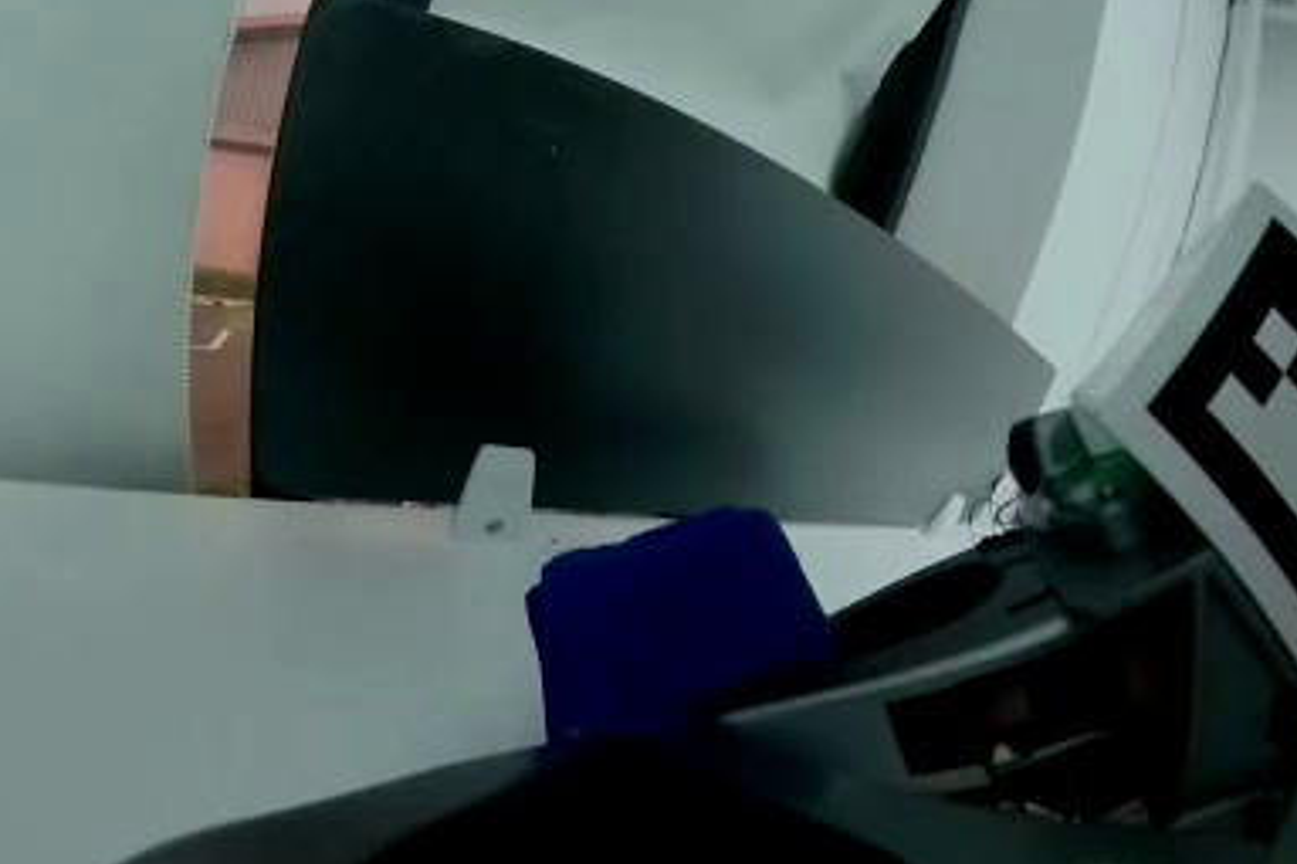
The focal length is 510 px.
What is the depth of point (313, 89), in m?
0.15
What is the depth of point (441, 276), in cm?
22.0
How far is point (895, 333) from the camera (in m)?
0.37
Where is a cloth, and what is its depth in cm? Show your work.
Pixel: (678, 614)
Endpoints: (540, 667), (810, 587)
Span in the image = sqrt((810 - 540)^2 + (667 - 587)^2) = 282 px
Actual span ≈ 8.3 cm
Depth = focal length * actual span / span in the image = 510 * 8.3 / 282 = 15.0 cm
